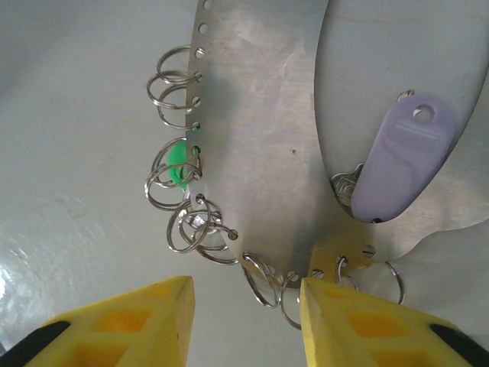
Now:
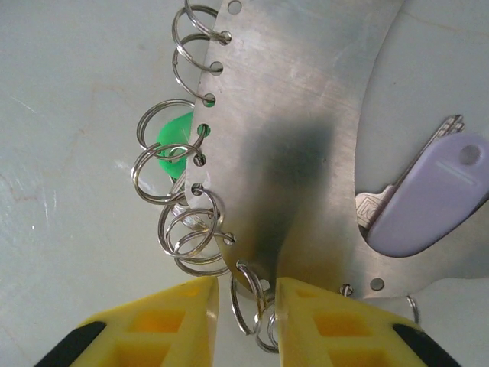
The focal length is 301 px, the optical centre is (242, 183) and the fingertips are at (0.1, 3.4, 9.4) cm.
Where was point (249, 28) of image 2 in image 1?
[213, 65]
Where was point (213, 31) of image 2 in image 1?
[187, 77]
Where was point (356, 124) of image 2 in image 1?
[313, 115]
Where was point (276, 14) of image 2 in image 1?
[231, 48]
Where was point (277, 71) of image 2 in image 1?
[241, 90]
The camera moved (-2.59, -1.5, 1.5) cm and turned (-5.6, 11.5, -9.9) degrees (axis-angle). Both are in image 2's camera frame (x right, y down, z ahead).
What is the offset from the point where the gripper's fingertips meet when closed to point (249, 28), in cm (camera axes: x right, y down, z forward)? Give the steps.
In image 1: (213, 65)
Lens distortion: small
Without the rotation = (213, 65) rotated by (5.6, -11.5, 9.9) degrees = (173, 16)
Parallax in x = 173 - 249 = -76 px
Pixels from centre = 173 - 242 = -69 px
Depth = (focal length * move right - pixels from centre * move ahead) / parallax = (301 * (-2.59) - (-69) * 1.5) / (-76) = (-779.59 - (-103.5)) / (-76) = -676.09 / (-76) = 8.9 cm
Right of the camera = (x - centre x) * depth / focal length = (249 - 242) * 8.9 / 301 = 0.2 cm
Down from the camera = (y - centre y) * depth / focal length = (28 - 183) * 8.9 / 301 = -4.6 cm
Offset = (right, down, depth) - fingertips = (0.2, -4.6, 8.9) - (0.1, 3.4, 9.4) = (0.1, -8.0, -0.5) cm
Between the fingers? no
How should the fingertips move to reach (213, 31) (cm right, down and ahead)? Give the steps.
In image 1: (187, 77)
Lens distortion: small
Without the rotation = (187, 77) rotated by (5.6, -11.5, 9.9) degrees = (142, 21)
Parallax in x = 142 - 213 = -71 px
Pixels from centre = 142 - 242 = -100 px
Depth = (focal length * move right - pixels from centre * move ahead) / parallax = (301 * (-2.59) - (-100) * 1.5) / (-71) = (-779.59 - (-150)) / (-71) = -629.59 / (-71) = 8.9 cm
Right of the camera = (x - centre x) * depth / focal length = (213 - 242) * 8.9 / 301 = -0.9 cm
Down from the camera = (y - centre y) * depth / focal length = (31 - 183) * 8.9 / 301 = -4.5 cm
Offset = (right, down, depth) - fingertips = (-0.9, -4.5, 8.9) - (0.1, 3.4, 9.4) = (-1.0, -7.9, -0.5) cm
Between the fingers? no
